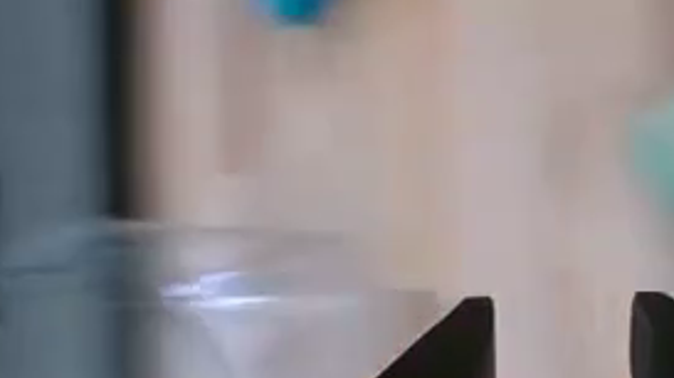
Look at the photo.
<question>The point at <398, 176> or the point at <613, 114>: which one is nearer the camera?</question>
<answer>The point at <613, 114>.</answer>
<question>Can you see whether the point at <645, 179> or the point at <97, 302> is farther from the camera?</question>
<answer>The point at <97, 302>.</answer>
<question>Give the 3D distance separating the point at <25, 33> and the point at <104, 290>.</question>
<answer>Approx. 218.0 cm.</answer>
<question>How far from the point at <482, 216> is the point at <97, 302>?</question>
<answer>Approx. 26.6 cm.</answer>
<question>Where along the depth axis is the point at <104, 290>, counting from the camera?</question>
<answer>Approx. 48.8 cm.</answer>
